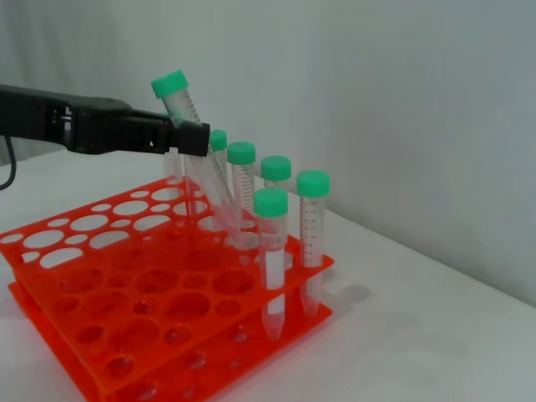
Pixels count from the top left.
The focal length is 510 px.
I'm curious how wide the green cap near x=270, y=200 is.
Close to 0.020 m.
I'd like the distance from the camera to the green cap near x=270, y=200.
0.291 m.
